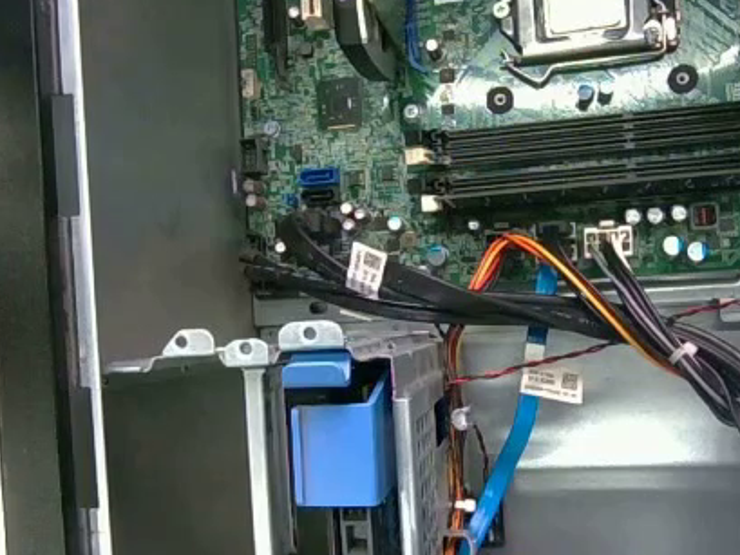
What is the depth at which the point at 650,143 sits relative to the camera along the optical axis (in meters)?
0.291

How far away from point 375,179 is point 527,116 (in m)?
0.072

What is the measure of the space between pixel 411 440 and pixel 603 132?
6.82 inches

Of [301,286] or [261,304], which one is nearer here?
[301,286]

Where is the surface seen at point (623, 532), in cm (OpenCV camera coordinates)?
(11.4, 11.5, 31.2)

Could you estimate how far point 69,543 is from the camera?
183mm

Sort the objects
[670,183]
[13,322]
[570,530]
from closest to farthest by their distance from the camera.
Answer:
[13,322] → [670,183] → [570,530]

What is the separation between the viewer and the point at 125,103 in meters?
0.240

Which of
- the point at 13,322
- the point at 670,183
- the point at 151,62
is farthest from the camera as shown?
the point at 670,183

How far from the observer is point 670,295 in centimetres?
29.7

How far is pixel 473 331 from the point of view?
0.325 m

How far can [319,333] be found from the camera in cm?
18.2

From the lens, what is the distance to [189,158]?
0.285 metres

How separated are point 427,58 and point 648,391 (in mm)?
178

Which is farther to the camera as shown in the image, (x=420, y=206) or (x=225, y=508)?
(x=420, y=206)

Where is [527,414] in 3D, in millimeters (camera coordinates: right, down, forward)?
(59, 51, 263)

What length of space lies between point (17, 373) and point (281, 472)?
0.073 m

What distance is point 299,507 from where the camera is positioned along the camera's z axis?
0.188 metres

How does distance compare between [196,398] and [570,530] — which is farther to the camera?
[570,530]

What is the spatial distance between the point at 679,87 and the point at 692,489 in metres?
0.173

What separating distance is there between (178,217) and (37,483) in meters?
0.117

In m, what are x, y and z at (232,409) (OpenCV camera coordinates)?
(-0.060, 0.058, 0.315)

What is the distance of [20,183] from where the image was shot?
0.188 meters
